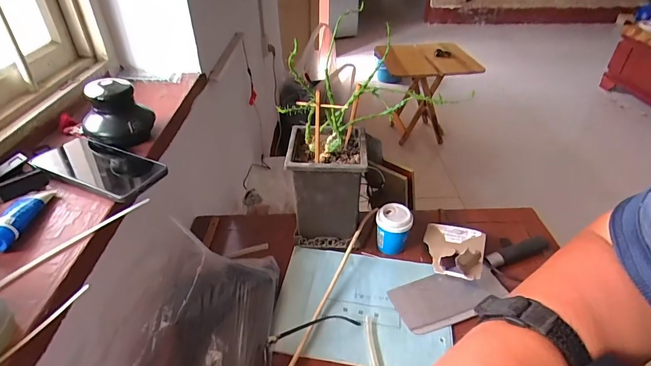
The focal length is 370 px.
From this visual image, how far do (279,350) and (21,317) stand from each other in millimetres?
295

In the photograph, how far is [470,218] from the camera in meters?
0.713

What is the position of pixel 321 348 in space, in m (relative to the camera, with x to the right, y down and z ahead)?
(-0.005, 0.223, 0.505)

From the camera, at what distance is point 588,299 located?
0.804 feet

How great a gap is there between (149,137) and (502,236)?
0.612m

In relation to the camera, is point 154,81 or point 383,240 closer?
point 383,240

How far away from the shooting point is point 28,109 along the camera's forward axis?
54.7 centimetres

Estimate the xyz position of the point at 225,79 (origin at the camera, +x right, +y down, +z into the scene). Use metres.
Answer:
(-0.344, -0.354, 1.282)

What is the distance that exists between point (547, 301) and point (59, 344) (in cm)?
44.6

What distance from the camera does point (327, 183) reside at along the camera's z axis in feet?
1.874

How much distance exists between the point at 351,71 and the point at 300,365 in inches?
73.97

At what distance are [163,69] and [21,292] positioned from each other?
0.810 metres

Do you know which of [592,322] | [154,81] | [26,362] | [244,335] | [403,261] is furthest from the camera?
[154,81]

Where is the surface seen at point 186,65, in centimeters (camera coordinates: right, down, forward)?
(-37.1, -31.3, 99.8)

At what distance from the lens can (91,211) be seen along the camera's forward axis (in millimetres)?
437

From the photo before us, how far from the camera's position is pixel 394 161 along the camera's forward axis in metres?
2.136

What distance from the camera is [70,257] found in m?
0.377

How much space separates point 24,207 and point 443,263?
1.890 ft

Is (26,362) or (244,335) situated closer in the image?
(26,362)

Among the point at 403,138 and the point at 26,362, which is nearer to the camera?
the point at 26,362

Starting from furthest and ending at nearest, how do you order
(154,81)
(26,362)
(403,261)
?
(154,81), (403,261), (26,362)

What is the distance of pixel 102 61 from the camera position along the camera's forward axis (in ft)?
2.360

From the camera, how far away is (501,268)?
0.611 m
